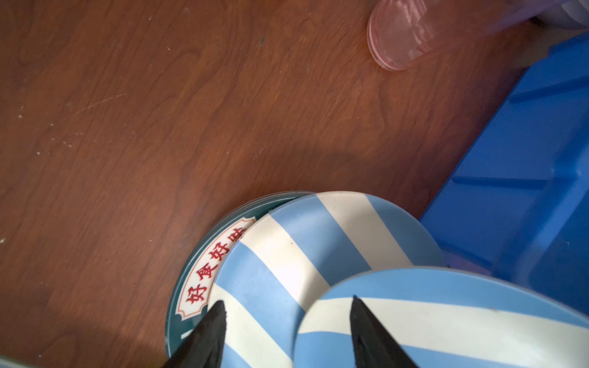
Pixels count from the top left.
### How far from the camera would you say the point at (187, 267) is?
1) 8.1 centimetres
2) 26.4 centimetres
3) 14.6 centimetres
3)

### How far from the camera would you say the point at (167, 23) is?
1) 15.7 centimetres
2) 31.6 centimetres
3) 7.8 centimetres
1)

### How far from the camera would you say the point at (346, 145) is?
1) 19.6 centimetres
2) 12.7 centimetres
1)

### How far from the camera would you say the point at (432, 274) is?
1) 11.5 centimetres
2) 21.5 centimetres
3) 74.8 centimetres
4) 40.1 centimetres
1)

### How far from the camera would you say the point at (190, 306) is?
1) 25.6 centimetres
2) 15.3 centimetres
2)

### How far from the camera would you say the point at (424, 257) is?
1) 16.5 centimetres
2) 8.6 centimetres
1)

